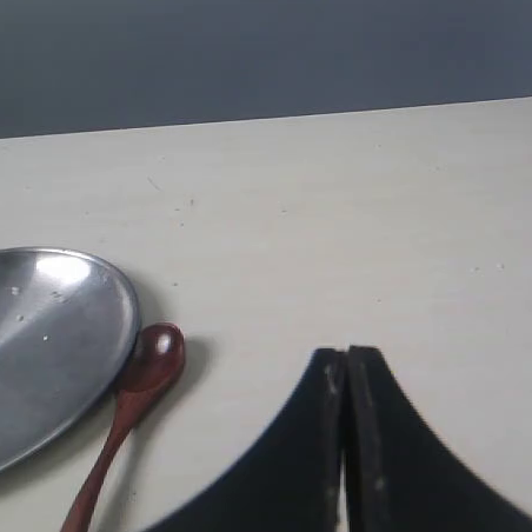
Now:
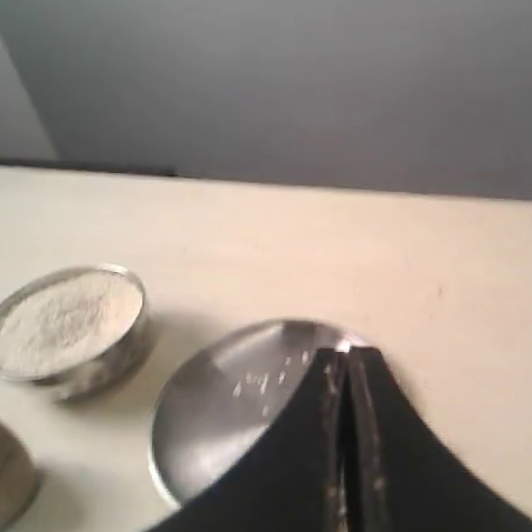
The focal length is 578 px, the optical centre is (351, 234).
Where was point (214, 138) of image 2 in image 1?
out of view
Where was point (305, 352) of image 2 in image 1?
[15, 282]
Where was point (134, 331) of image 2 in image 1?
out of view
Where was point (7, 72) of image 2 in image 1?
out of view
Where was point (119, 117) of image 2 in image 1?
out of view
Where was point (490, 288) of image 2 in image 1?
[248, 192]
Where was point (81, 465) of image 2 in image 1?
out of view
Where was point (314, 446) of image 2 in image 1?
on the gripper
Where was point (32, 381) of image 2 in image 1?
out of view
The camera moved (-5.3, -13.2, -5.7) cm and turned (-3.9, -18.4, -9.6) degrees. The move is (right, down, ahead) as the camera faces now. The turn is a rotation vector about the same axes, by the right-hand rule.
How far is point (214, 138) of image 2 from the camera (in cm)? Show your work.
Same point in image 1: out of view, so can't triangulate
Depth ≈ 106.6 cm
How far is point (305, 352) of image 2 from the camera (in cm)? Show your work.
Same point in image 1: (15, 282)
Lens distortion: small
Without the rotation = (15, 282) rotated by (3.9, 18.4, 9.6) degrees = (230, 204)
Shift in y = 204 - 352 = -148 px
Pixels from centre = 204 - 234 = -30 px
Depth = (focal length × move down - pixels from centre × move ahead) / shift = (578 × (-13.2) - (-30) × (-5.7)) / (-148) = (-7629.6 - 171) / (-148) = -7800.6 / (-148) = 52.7 cm
